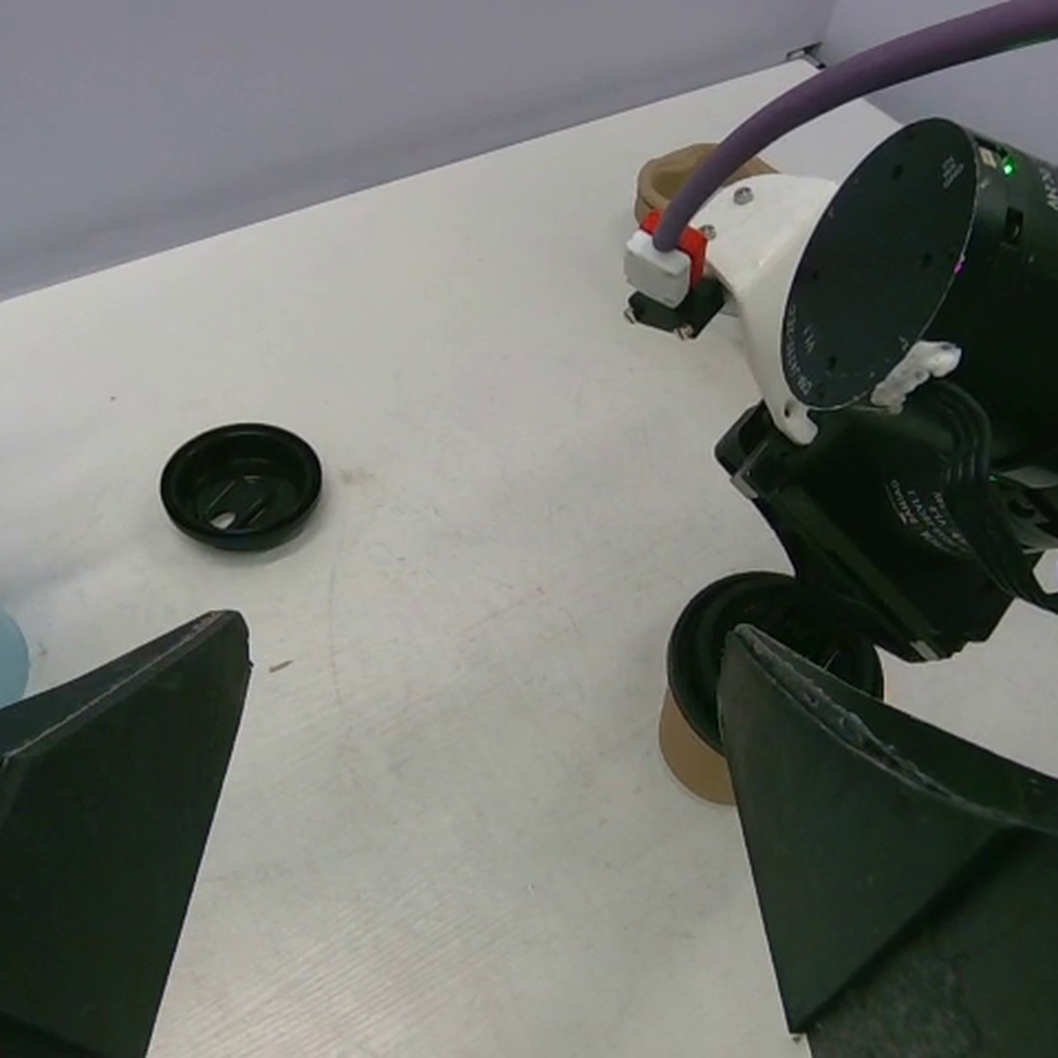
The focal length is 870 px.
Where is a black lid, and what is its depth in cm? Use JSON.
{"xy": [241, 486], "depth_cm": 51.0}
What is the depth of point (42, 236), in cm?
61.6
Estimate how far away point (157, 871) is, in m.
0.11
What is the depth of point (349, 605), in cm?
47.6
